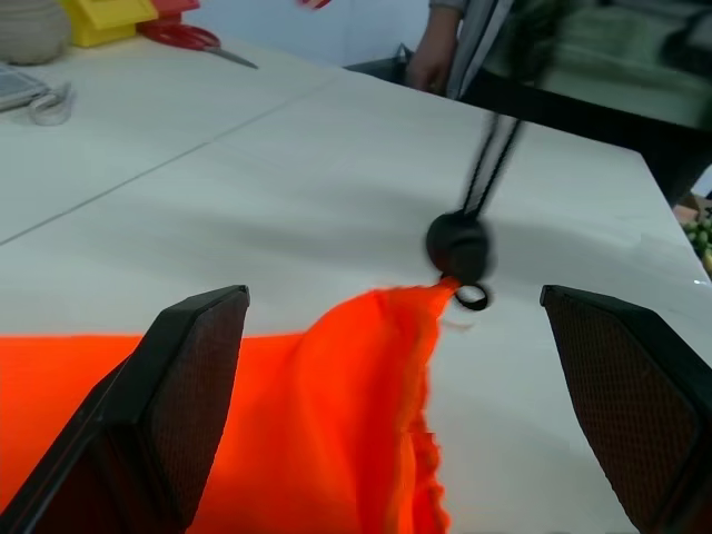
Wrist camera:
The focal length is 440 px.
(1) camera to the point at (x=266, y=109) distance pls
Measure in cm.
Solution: 42.3
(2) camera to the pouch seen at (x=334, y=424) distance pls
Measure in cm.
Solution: 12.5
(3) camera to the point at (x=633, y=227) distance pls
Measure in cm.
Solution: 37.7
